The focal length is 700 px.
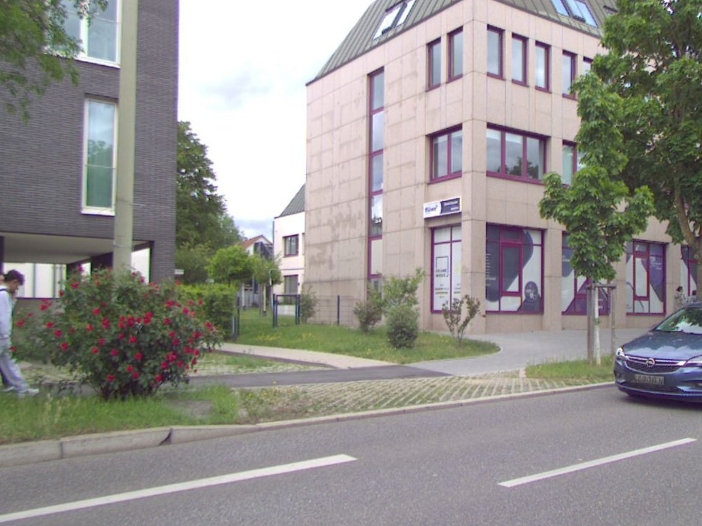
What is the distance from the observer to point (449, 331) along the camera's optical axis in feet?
71.1

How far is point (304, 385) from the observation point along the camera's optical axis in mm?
11871

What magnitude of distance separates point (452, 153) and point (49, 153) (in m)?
13.2

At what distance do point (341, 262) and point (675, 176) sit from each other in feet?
50.9

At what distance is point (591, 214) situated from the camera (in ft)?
45.9

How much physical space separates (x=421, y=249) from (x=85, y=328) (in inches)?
726

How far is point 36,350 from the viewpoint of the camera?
8.19 m

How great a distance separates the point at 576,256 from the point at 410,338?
5.70 m

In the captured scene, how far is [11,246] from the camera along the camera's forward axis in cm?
2095

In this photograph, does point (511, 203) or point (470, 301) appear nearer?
point (470, 301)

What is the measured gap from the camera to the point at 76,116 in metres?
16.9

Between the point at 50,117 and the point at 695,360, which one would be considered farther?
the point at 50,117

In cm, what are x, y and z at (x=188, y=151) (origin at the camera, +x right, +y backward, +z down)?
(-1281, -5777, -858)

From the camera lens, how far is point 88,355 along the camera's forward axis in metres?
8.06

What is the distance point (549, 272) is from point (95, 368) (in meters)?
19.4

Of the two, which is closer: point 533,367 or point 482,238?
point 533,367

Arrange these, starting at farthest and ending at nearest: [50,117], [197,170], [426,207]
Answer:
[197,170], [426,207], [50,117]

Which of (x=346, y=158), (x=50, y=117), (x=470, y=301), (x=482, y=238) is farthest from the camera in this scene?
(x=346, y=158)

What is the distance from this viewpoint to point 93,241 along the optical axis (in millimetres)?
18696

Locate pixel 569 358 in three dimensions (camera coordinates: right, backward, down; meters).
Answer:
(4.85, -15.19, 2.04)

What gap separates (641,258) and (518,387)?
19848mm

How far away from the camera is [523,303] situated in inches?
965

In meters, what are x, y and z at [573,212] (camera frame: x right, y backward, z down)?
(4.60, -14.23, -1.01)
